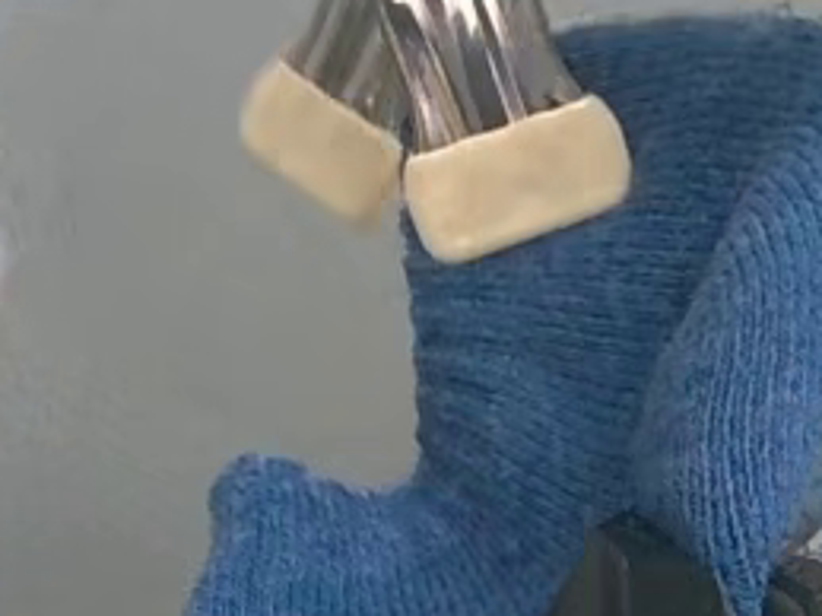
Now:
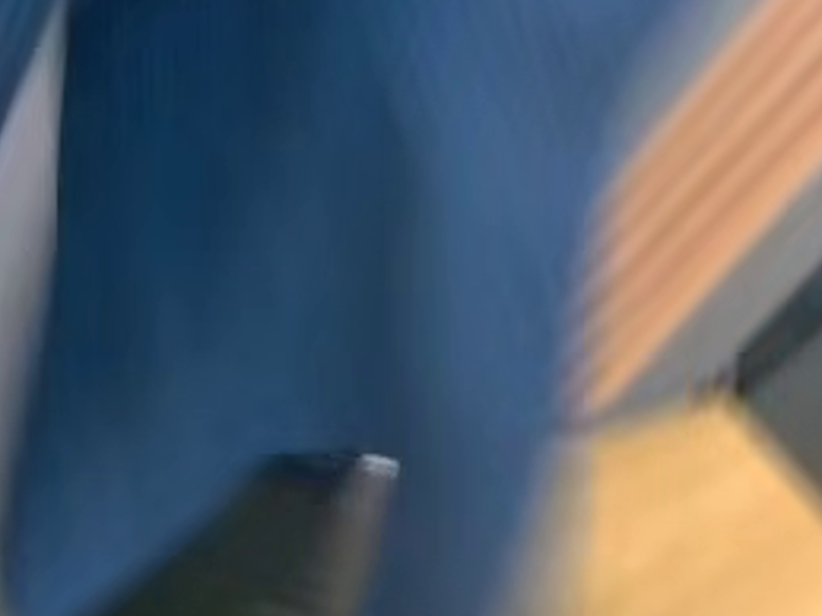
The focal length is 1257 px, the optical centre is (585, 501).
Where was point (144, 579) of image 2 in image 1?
on the gripper
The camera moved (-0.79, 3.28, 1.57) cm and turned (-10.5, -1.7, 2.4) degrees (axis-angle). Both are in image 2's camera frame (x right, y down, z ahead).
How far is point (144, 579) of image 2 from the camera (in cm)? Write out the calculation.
In image 1: it moves with the camera, so can't triangulate
Depth ≈ 7.3 cm
